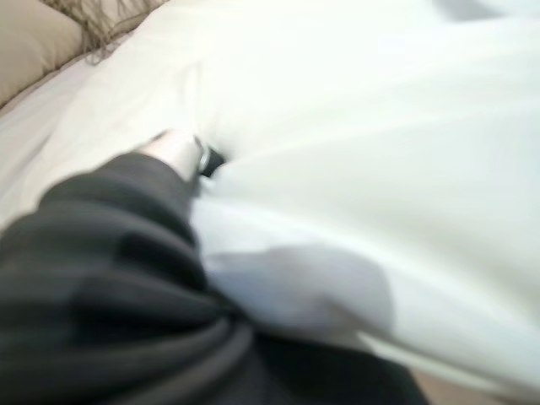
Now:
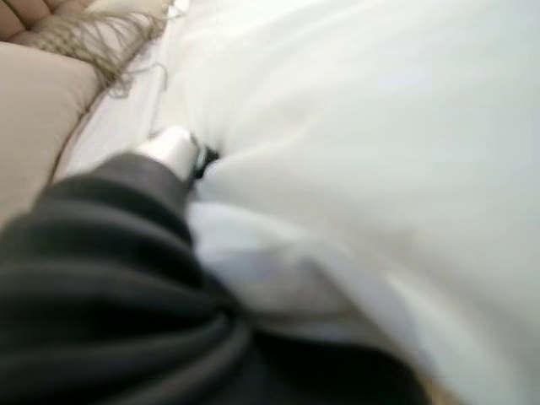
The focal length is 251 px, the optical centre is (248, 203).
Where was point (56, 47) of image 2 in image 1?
[55, 1]
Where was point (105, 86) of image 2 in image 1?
[86, 50]
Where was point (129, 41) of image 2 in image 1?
[130, 14]
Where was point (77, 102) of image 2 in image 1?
[46, 57]
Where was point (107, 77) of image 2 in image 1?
[92, 42]
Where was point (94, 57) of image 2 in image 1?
[86, 20]
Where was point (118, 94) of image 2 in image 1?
[94, 61]
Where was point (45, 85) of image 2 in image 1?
[21, 32]
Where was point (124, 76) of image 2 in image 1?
[109, 46]
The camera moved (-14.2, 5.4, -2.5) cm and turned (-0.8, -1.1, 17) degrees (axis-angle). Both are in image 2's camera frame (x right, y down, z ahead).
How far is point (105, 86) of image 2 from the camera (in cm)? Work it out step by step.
In image 1: (86, 50)
Lens distortion: small
Without the rotation = (86, 50) rotated by (0.8, 1.1, -17) degrees = (54, 101)
Shift in x = 54 - 105 = -51 px
Pixels from centre = 54 - 248 = -194 px
Depth = (focal length * move right - pixels from centre * move ahead) / shift = (251 * (-14.2) - (-194) * (-2.5)) / (-51) = (-3564.2 - 485) / (-51) = -4049.2 / (-51) = 79.4 cm
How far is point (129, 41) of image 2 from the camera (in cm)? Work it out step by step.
In image 1: (130, 14)
Lens distortion: small
Without the rotation = (130, 14) rotated by (0.8, 1.1, -17) degrees = (84, 53)
Shift in x = 84 - 129 = -45 px
Pixels from centre = 84 - 248 = -164 px
Depth = (focal length * move right - pixels from centre * move ahead) / shift = (251 * (-14.2) - (-164) * (-2.5)) / (-45) = (-3564.2 - 410) / (-45) = -3974.2 / (-45) = 88.3 cm
